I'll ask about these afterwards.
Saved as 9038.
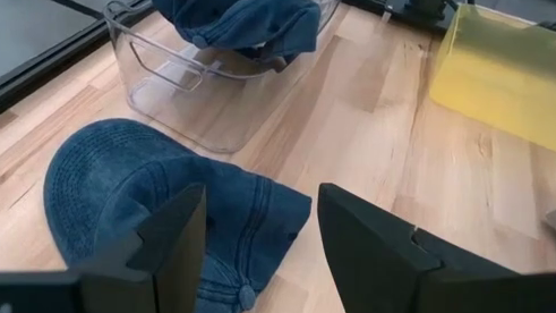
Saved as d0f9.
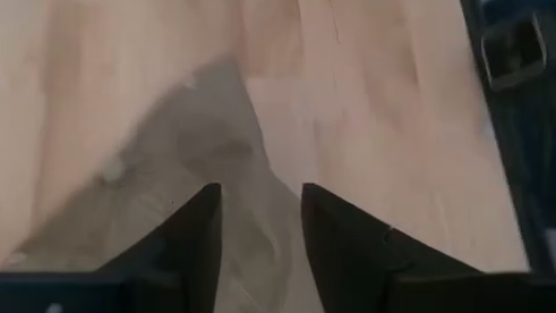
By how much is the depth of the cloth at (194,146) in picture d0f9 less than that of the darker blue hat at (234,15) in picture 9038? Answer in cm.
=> 7.8 cm.
